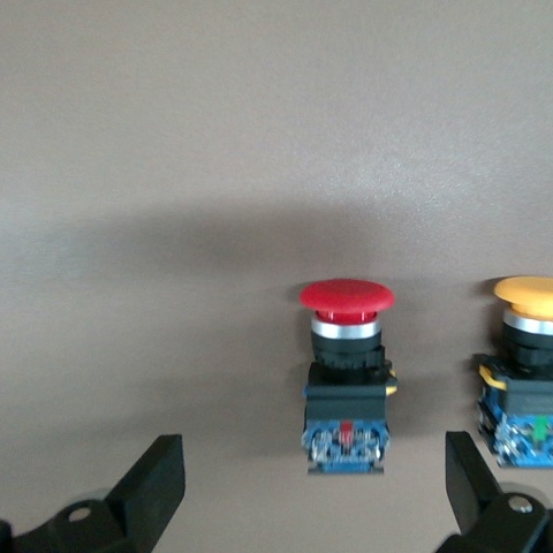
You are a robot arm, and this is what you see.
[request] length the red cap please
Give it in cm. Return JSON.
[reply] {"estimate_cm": 3.7}
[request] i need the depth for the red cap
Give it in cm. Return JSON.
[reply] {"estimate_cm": 17.7}
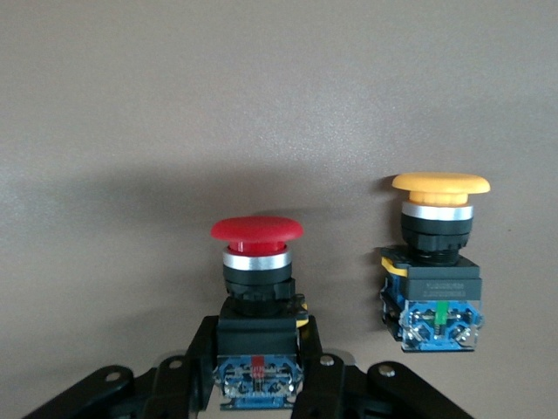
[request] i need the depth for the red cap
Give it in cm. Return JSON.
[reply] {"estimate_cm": 13.0}
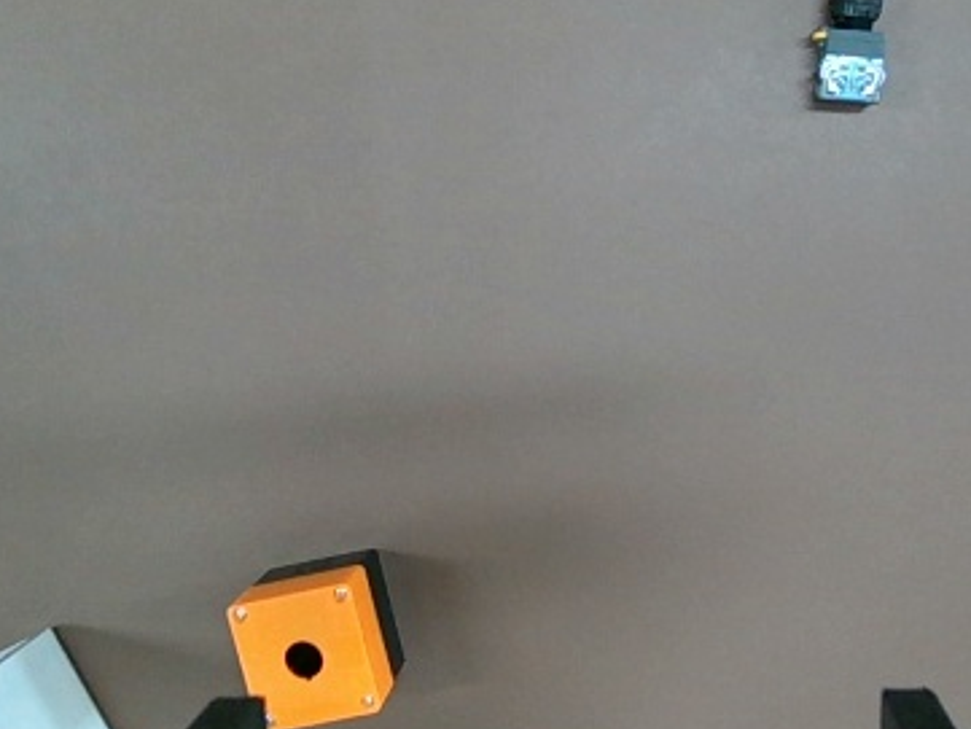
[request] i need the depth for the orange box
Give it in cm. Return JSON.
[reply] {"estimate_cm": 57.8}
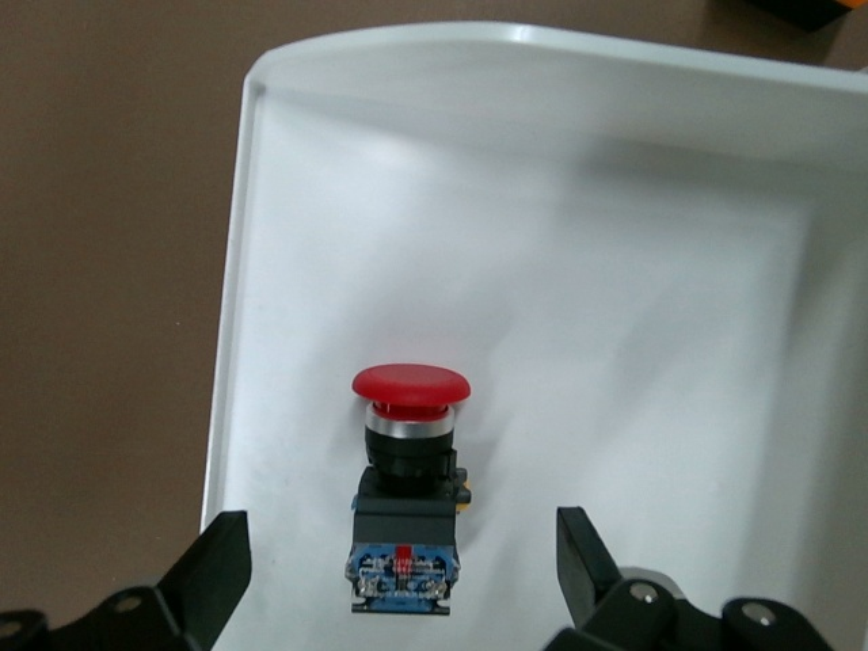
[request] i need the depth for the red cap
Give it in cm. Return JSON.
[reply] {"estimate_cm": 16.3}
